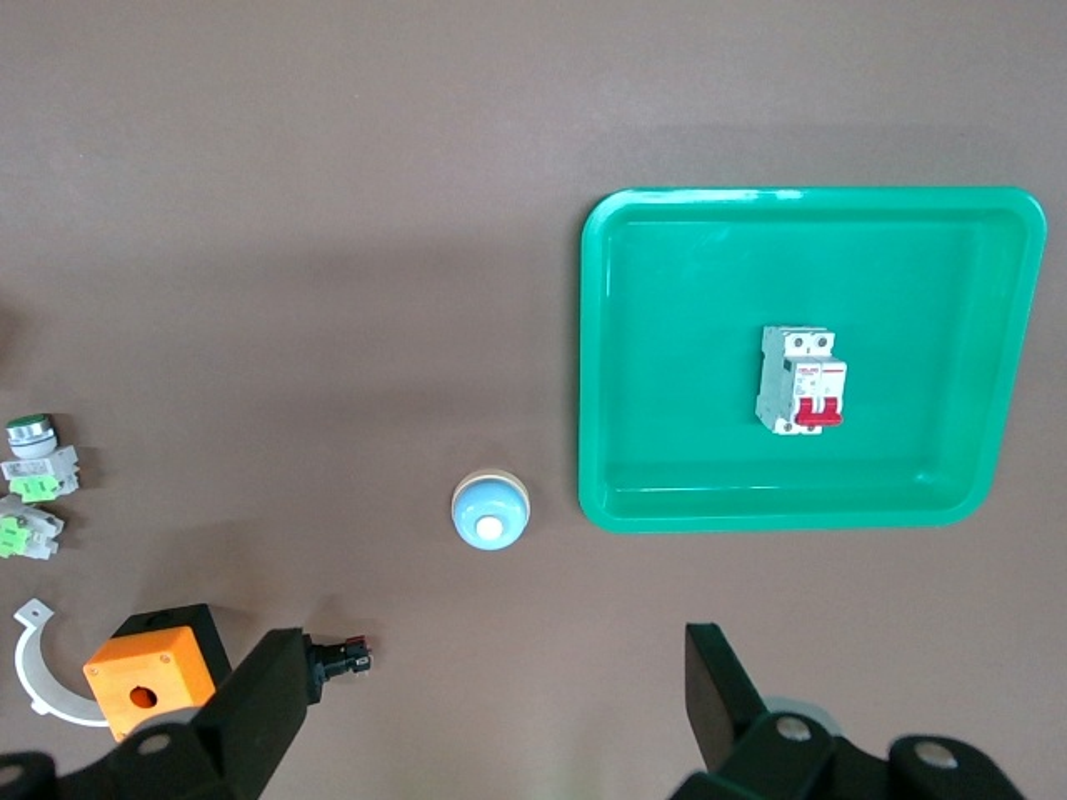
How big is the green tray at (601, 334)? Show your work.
Real size ≈ 33.2 cm
Edges: (579, 360), (1019, 360)
Size in pixels = 1019 - 579 = 440 px
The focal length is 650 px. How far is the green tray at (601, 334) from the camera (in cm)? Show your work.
Depth = focal length · real size / size in pixels = 650 · 33.2 / 440 = 49.0 cm
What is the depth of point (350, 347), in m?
0.493
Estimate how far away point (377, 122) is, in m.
0.445
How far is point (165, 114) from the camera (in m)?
0.439
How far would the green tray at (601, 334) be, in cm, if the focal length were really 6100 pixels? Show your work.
Depth = focal length · real size / size in pixels = 6100 · 33.2 / 440 = 460.3 cm
